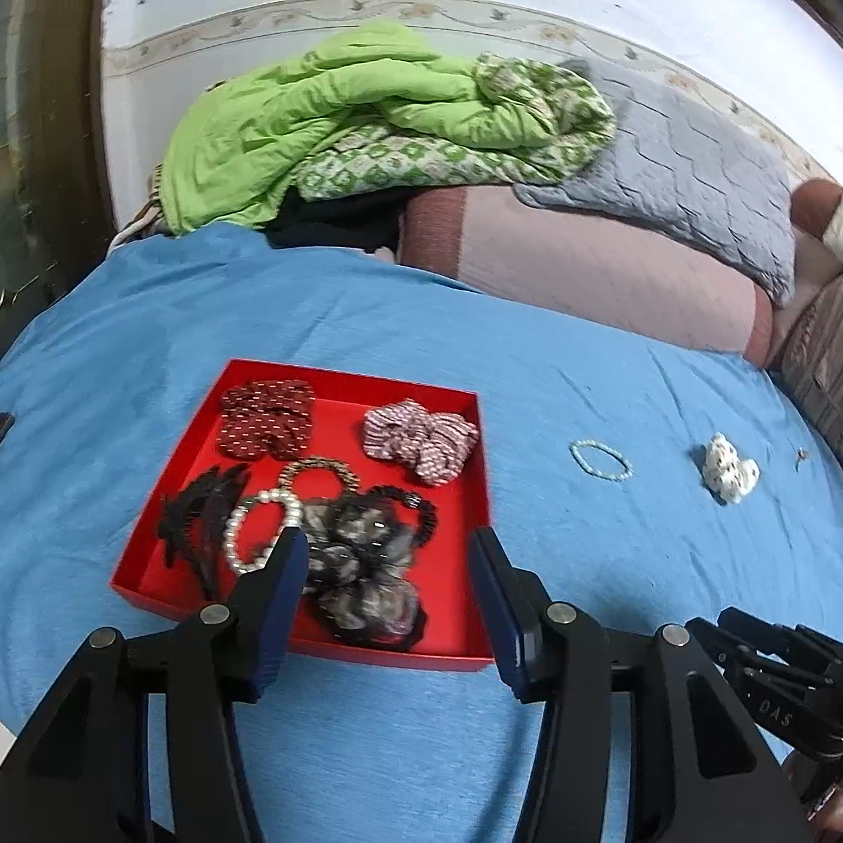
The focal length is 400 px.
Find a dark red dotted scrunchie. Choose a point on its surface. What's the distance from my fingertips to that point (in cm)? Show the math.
Where the fingertips would meet: at (388, 537), depth ≈ 13.1 cm
Dark red dotted scrunchie: at (268, 417), depth ≈ 30.2 cm
Ahead = object depth − fingertip depth = 30.2 − 13.1 = 17.1 cm
Right of the fingertips ≈ -9.4 cm
Down from the fingertips ≈ -4.8 cm
Total distance = √(ahead² + right² + down²) = √(17.1² + (-9.4)² + (-4.8)²) = 20.1 cm
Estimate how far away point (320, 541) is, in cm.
21.7
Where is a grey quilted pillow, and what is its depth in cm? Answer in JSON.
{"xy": [678, 171], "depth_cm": 45.1}
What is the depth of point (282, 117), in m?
0.50
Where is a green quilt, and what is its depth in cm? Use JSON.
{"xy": [372, 109], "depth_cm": 53.6}
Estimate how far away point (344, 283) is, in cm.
55.3
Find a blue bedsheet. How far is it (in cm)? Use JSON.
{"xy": [351, 750], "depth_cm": 17.5}
